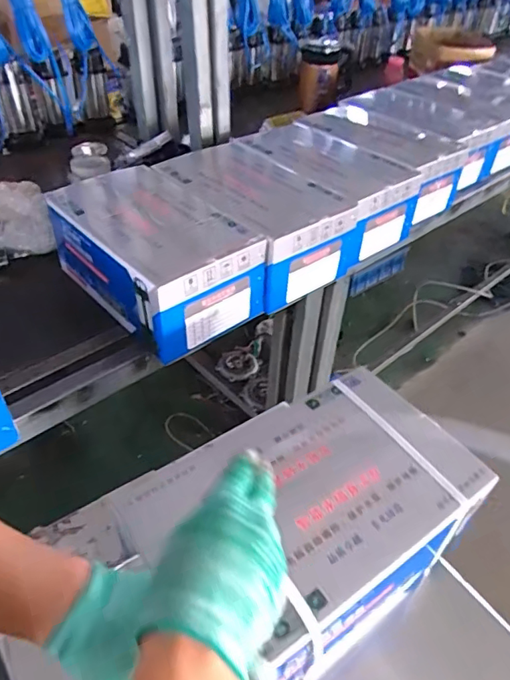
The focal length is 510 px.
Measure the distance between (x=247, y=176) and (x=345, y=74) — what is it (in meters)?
1.042

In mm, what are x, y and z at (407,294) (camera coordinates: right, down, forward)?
(649, -195, 2177)

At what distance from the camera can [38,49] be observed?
115.3 centimetres

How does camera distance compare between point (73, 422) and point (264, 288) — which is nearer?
point (264, 288)

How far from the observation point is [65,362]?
880 millimetres

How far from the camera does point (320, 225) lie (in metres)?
0.944

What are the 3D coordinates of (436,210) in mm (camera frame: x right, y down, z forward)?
(448, -319, 1259)

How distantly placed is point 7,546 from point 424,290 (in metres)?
2.083

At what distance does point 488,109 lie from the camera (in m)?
2.283

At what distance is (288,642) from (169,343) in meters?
0.493

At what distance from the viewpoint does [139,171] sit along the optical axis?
105.1 cm

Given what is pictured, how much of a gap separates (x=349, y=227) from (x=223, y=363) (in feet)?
2.740

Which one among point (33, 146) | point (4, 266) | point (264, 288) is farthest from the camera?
point (33, 146)

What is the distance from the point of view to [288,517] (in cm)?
55.2

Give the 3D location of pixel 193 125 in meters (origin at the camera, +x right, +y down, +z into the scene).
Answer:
(-0.168, -0.589, 1.404)

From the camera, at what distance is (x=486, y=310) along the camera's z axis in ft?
7.261

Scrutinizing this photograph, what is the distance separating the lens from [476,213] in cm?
265.8

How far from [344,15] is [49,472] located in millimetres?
1902

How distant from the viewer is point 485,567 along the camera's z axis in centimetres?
155.7

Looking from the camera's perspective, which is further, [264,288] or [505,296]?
[505,296]

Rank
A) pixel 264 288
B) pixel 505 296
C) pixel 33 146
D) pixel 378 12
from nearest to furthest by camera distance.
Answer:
pixel 264 288
pixel 33 146
pixel 378 12
pixel 505 296

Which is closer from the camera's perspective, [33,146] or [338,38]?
[33,146]

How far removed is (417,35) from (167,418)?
6.072 feet
